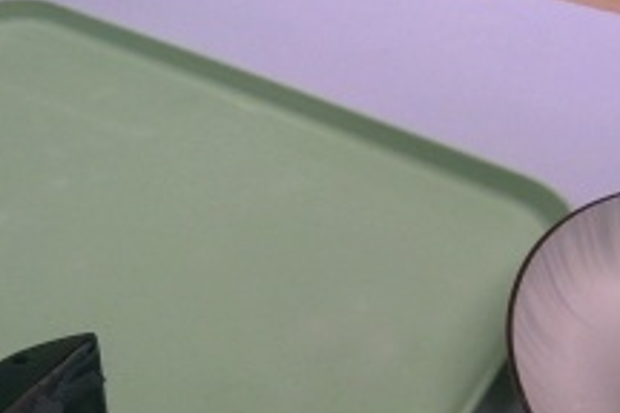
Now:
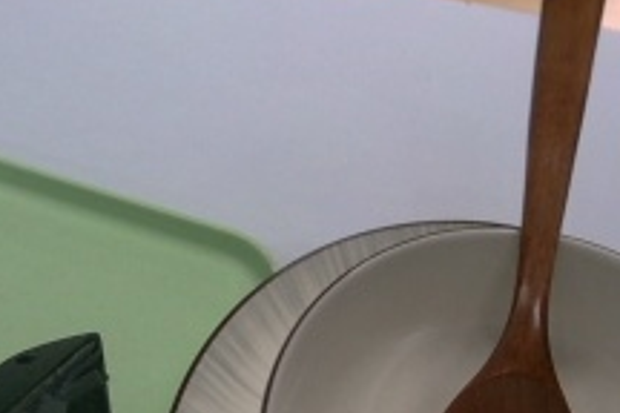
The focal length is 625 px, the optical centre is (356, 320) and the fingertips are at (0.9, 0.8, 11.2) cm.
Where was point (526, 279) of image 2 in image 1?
out of view
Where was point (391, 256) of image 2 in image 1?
out of view
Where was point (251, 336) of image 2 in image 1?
[568, 253]
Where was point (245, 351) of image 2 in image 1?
[563, 266]
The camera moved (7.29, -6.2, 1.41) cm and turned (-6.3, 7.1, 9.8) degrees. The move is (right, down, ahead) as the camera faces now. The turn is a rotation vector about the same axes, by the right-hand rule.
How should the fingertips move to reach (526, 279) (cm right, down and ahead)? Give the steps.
In image 1: out of view, so can't triangulate
Estimated depth ≈ 15.5 cm
Right of the camera = (x − centre x) × depth ÷ focal length = (526 − 356) × 15.5 ÷ 625 = 4.2 cm
Down from the camera = (y − centre y) × depth ÷ focal length = (279 − 320) × 15.5 ÷ 625 = -1.0 cm
Offset = (right, down, depth) − fingertips = (4.2, -1.0, 15.5) − (0.9, 0.8, 11.2) = (3.3, -1.8, 4.3) cm
Between the fingers? no
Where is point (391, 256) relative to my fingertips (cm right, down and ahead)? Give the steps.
In image 1: out of view, so can't triangulate
Estimated depth ≈ 15.7 cm
Right of the camera = (x − centre x) × depth ÷ focal length = (391 − 356) × 15.7 ÷ 625 = 0.9 cm
Down from the camera = (y − centre y) × depth ÷ focal length = (256 − 320) × 15.7 ÷ 625 = -1.6 cm
Offset = (right, down, depth) − fingertips = (0.9, -1.6, 15.7) − (0.9, 0.8, 11.2) = (0.0, -2.4, 4.5) cm
Between the fingers? no
